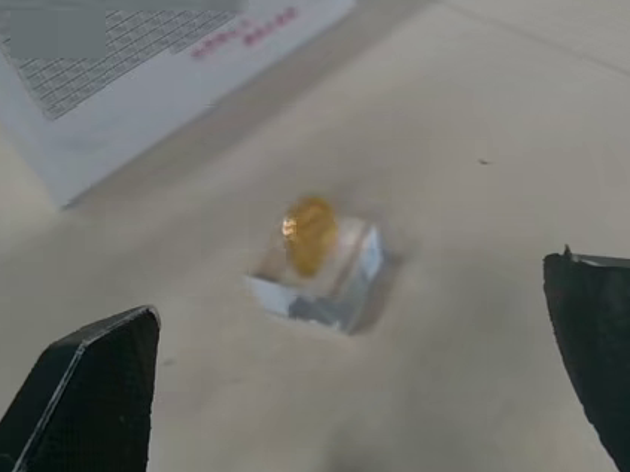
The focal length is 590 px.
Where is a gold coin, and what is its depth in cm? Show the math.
Position in the image: (312, 228)
Edges: (302, 198), (319, 267)
Apparent size = sqrt((319 - 302)^2 + (267 - 198)^2) = 71 px
Real size: about 2.1 cm
Distance from the camera = focal length * real size / apparent size = 590 * 2.1 / 71 = 17.5 cm
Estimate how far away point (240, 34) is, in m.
0.225
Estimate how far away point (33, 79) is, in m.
0.193
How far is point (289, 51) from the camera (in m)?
0.241
